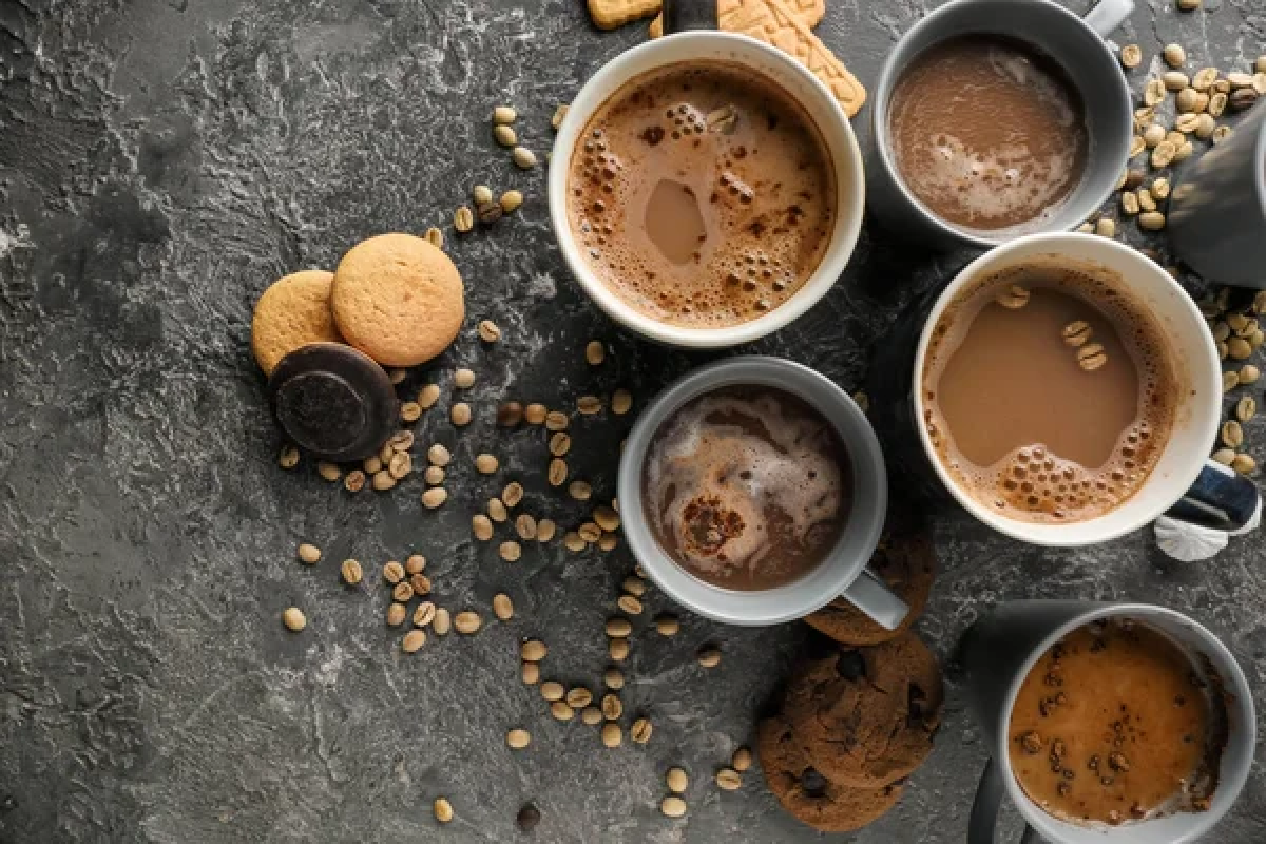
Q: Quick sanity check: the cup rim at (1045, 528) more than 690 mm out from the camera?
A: No
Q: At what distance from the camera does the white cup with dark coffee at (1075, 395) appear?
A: 528 mm
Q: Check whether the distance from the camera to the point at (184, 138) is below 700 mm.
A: Yes
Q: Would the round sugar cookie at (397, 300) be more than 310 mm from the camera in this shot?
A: Yes
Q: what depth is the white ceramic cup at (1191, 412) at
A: 516 mm
